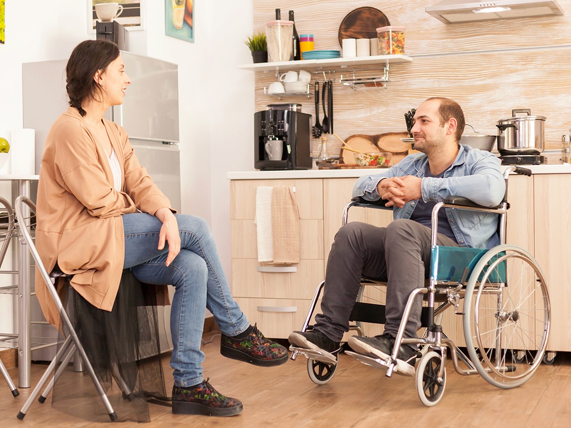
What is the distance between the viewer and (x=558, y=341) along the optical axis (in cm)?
311

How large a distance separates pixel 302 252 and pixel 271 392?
0.94 metres

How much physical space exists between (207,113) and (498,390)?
2357mm

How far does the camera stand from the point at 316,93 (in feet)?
13.2

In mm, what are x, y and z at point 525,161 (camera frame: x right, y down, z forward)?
(1049, -231, 3229)

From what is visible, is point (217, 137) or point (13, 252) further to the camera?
point (217, 137)

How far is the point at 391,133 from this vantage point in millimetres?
3888

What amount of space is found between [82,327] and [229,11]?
2.48m

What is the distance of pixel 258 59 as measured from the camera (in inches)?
157

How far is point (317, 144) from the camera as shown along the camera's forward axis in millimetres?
4041

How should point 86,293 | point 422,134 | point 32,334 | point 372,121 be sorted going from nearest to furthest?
point 86,293, point 422,134, point 32,334, point 372,121

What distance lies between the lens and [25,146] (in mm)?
3149

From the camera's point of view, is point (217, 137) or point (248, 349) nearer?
point (248, 349)

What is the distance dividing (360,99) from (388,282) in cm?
175

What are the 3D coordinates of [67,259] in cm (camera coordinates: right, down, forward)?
(-67, 14, 227)

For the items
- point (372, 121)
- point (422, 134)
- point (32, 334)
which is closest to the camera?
point (422, 134)

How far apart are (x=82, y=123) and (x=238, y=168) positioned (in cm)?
192

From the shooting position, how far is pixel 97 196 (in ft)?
7.41

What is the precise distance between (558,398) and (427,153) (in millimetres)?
1001

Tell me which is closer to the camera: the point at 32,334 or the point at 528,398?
the point at 528,398

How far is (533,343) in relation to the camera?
316 centimetres

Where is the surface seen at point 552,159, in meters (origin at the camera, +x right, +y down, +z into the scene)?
(1.30, -0.27, 3.61)

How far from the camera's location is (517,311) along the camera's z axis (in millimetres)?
2720
